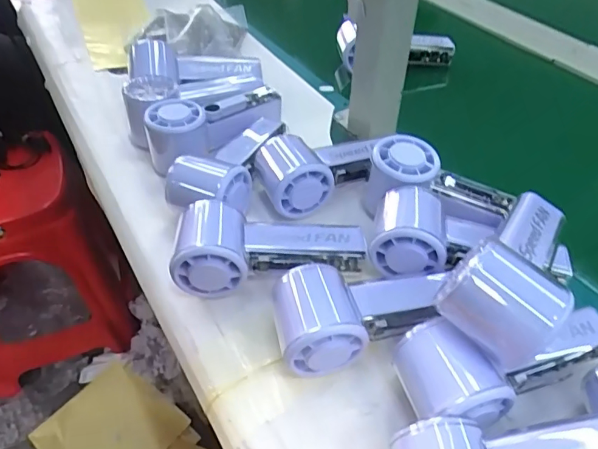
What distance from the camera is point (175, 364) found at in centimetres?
113.3

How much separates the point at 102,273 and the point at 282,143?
812 mm

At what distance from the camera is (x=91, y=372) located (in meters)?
1.177

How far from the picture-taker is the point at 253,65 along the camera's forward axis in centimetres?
60.2

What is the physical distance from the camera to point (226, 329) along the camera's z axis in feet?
1.196

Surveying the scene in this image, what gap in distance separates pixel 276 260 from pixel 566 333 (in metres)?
0.210

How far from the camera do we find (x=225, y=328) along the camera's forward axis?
0.364 metres

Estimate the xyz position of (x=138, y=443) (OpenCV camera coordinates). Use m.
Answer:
(-0.352, 0.479, 1.066)

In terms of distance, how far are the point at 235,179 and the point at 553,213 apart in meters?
0.251

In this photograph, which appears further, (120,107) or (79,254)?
(79,254)

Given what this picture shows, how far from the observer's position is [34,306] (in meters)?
1.256

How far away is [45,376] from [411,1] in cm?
113.6

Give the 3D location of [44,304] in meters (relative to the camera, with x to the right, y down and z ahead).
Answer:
(-0.649, 0.204, 1.244)

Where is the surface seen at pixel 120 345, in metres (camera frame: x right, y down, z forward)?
(-0.433, 0.293, 1.179)

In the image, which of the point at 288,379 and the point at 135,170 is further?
the point at 135,170

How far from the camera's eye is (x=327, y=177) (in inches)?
16.97

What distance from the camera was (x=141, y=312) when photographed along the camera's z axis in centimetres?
116.6

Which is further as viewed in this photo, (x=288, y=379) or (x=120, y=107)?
(x=120, y=107)

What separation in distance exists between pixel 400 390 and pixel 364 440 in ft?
0.141

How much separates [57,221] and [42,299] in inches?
16.03

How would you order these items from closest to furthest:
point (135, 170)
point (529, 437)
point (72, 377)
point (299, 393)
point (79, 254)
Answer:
point (529, 437), point (299, 393), point (135, 170), point (79, 254), point (72, 377)

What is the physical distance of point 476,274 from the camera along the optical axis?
0.272 meters

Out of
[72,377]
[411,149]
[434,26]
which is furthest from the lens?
[72,377]
